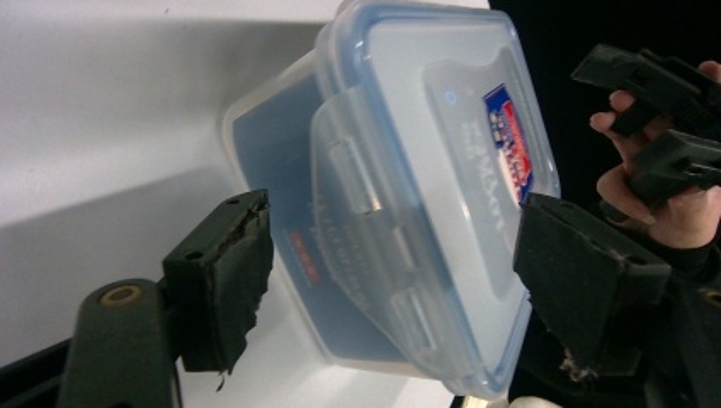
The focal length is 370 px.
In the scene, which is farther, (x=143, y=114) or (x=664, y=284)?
(x=143, y=114)

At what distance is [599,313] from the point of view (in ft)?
0.239

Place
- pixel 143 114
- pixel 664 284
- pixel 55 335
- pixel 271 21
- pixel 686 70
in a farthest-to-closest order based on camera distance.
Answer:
pixel 686 70, pixel 271 21, pixel 143 114, pixel 55 335, pixel 664 284

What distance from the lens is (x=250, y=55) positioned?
0.498 ft

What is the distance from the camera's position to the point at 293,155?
0.118m

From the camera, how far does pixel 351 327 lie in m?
0.134

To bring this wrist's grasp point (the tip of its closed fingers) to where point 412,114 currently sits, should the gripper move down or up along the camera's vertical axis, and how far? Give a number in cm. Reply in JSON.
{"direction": "up", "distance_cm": 3.5}

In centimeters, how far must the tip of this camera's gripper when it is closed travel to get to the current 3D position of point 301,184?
3.2

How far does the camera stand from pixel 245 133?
0.127 meters

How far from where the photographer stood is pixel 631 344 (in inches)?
2.84

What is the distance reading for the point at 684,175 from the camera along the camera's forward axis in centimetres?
19.6

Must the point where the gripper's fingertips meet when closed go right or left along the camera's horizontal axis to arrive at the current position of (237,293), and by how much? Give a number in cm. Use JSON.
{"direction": "left", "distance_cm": 3.4}

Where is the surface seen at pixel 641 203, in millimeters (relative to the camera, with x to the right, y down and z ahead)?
(216, -1, 282)

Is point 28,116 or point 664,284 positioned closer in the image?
point 664,284

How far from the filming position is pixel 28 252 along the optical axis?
8.7cm

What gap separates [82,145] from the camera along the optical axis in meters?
0.100

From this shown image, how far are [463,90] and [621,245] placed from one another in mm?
91

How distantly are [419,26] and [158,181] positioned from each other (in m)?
0.101

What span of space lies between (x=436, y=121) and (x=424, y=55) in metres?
0.024

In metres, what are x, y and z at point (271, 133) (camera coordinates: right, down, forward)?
(-0.029, -0.023, 0.120)

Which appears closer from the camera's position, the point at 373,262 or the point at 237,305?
the point at 237,305

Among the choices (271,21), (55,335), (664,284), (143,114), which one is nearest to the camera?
(664,284)

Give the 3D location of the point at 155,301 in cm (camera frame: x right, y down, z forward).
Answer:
(-3.4, 1.6, 6.1)

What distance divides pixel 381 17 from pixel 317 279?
3.51 inches

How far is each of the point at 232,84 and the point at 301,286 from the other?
0.082 metres

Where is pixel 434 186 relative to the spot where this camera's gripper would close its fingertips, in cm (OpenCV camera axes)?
(1.3, -1.3, 0.0)

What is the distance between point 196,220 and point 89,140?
3.7cm
